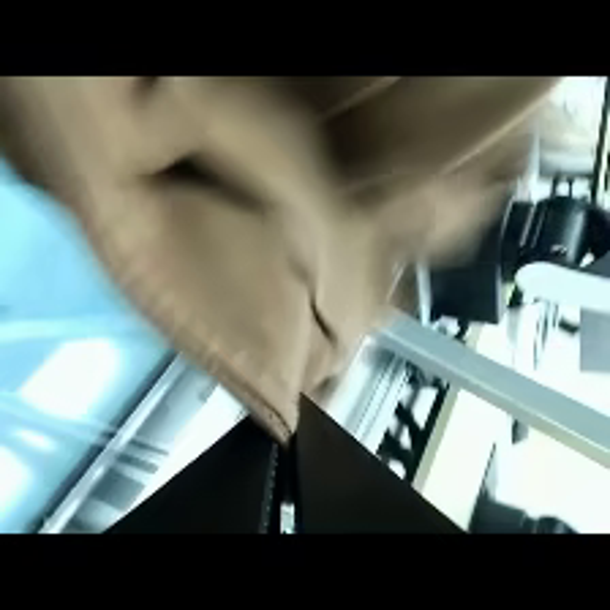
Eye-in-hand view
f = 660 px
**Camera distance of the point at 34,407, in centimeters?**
approx. 27.3cm

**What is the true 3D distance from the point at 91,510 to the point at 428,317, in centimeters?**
approx. 46.0cm

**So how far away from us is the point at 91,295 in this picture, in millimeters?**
approx. 288mm

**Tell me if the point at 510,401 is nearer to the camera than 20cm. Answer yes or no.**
no

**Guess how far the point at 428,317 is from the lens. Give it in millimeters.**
approx. 692mm

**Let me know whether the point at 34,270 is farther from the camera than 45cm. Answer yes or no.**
no

